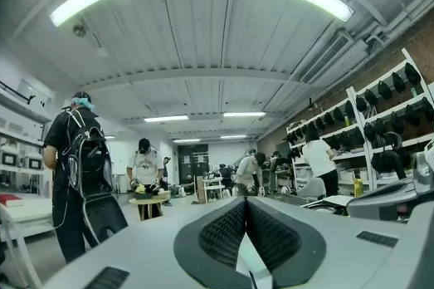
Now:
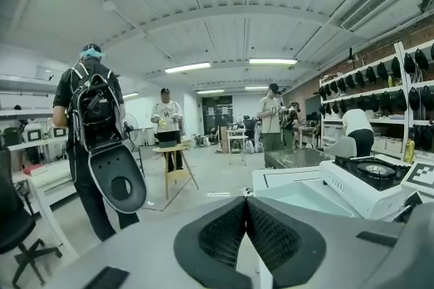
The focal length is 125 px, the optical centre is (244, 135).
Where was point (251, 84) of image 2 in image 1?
[225, 133]
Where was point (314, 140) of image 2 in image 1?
[289, 182]
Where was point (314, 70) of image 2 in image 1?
[281, 118]
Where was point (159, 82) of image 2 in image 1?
[137, 128]
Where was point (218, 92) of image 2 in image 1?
[195, 141]
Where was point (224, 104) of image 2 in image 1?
[200, 152]
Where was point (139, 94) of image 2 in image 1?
[115, 137]
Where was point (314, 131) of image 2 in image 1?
[288, 173]
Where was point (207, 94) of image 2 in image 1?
[183, 142]
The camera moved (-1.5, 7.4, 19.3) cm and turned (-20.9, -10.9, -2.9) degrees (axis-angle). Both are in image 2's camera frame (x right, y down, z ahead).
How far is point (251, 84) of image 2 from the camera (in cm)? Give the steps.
In image 1: (225, 133)
Lens distortion: small
With the camera's turn undone = (225, 133) rotated by (20.9, 10.9, 2.9) degrees = (250, 85)
Parallax in x = 250 - 251 = -1 px, too small to triangulate
Estimated depth ≈ 497.2 cm
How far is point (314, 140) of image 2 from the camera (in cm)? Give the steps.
In image 1: (289, 182)
Lens distortion: too large to triangulate
Estimated depth ≈ 392.1 cm
